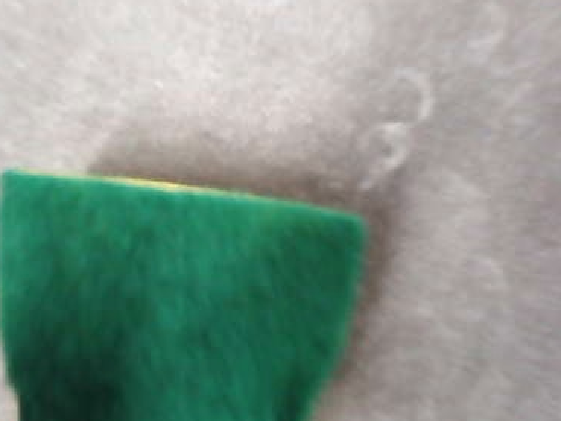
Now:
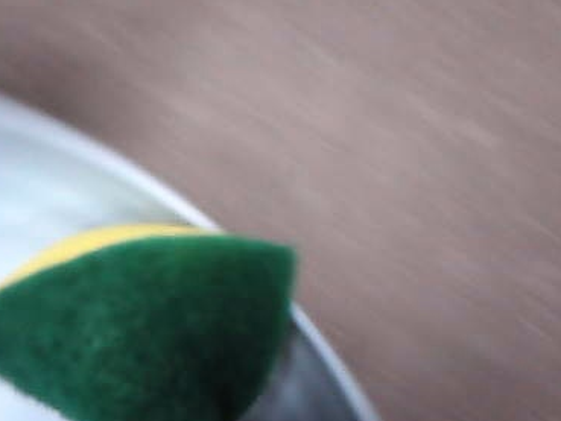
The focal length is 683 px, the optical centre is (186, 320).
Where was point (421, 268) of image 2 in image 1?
out of view
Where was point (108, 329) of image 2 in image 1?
moved
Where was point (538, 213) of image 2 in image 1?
out of view
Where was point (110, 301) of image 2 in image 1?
moved
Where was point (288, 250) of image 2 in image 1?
moved
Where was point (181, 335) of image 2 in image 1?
moved
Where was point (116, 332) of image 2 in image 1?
moved
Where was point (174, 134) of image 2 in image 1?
out of view
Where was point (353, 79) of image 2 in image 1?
out of view
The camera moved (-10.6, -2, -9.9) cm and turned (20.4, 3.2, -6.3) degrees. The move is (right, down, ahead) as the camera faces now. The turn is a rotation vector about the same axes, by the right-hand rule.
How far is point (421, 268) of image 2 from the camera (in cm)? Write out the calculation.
In image 1: out of view, so can't triangulate
Depth by eye ≈ 28.5 cm
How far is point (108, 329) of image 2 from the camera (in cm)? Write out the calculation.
In image 1: it moved, so can't triangulate
Depth by eye ≈ 10.5 cm
